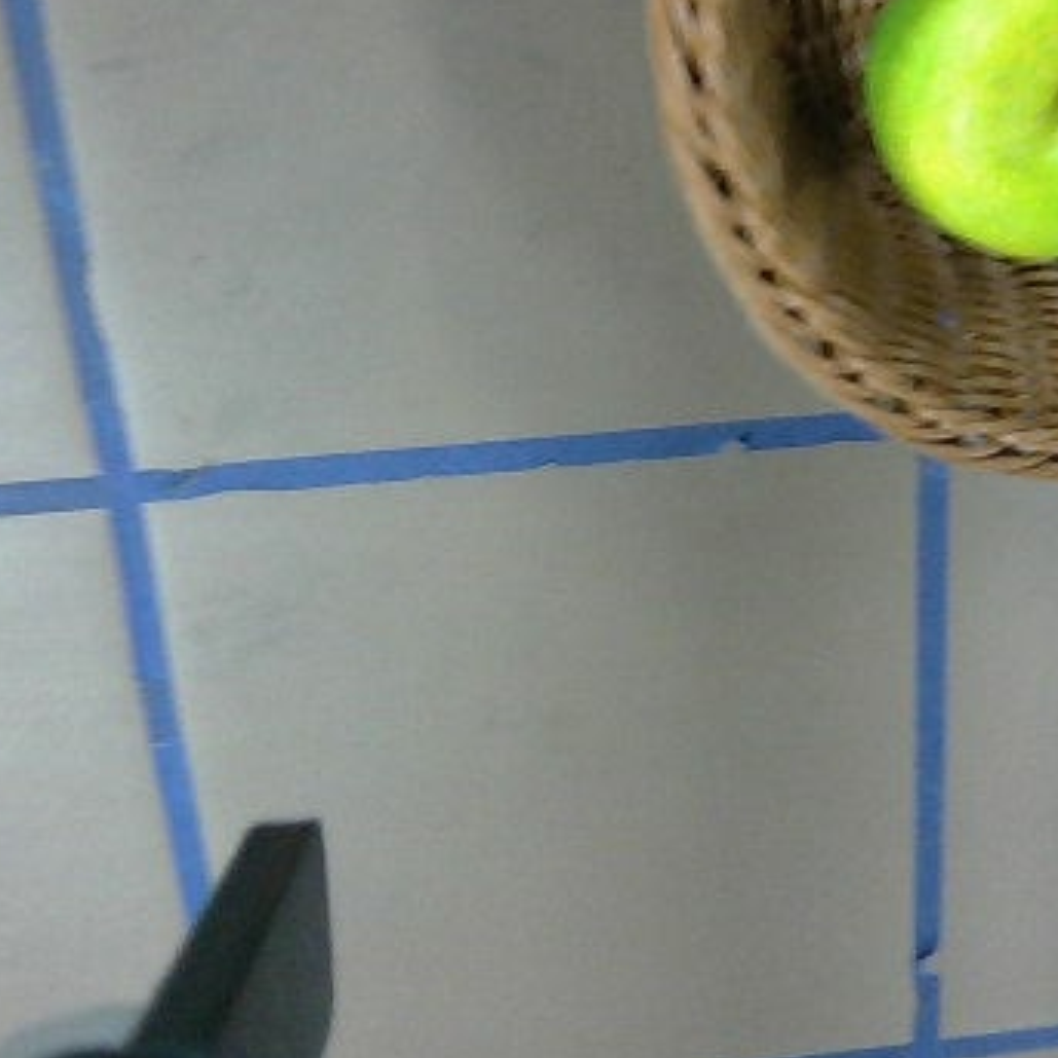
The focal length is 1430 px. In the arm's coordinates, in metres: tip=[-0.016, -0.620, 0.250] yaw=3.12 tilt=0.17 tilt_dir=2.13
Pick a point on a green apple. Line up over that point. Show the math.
Green apple: pixel (1053, 78)
Spot straight below the gripper: (606, 314)
Error right in the image ≈ 0.097 m
Error up in the image ≈ 0.068 m
Image right, in the arm's axes = (cos(yaw), sin(yaw)) = (cos(3.12), sin(3.12)) = (-1.000, 0.022)
Image up, in the arm's axes = (-sin(yaw), cos(yaw)) = (-0.022, -1.000)
Move = error right × image right + error up × image up = 0.097 × (-1.000, 0.022) + 0.068 × (-0.022, -1.000) = (-0.098, -0.066) m
Goal = tip + move = (-0.016, -0.620) + (-0.098, -0.066) = (-0.114, -0.686) m
Distance to move = √((-0.098)² + (-0.066)²) = 0.118 m
Lined up before the move (within 0.02 m)? 0.118 ≥ 0.02, so no
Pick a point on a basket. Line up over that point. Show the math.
Basket: pixel (735, 177)
Spot straight below the gripper: (606, 314)
Error right in the image ≈ 0.027 m
Error up in the image ≈ 0.048 m
Image right, in the arm's axes = (cos(yaw), sin(yaw)) = (cos(3.12), sin(3.12)) = (-1.000, 0.022)
Image up, in the arm's axes = (-sin(yaw), cos(yaw)) = (-0.022, -1.000)
Move = error right × image right + error up × image up = 0.027 × (-1.000, 0.022) + 0.048 × (-0.022, -1.000) = (-0.028, -0.047) m
Goal = tip + move = (-0.016, -0.620) + (-0.028, -0.047) = (-0.044, -0.667) m
Distance to move = √((-0.028)² + (-0.047)²) = 0.055 m
Lined up before the move (within 0.02 m)? 0.055 ≥ 0.02, so no
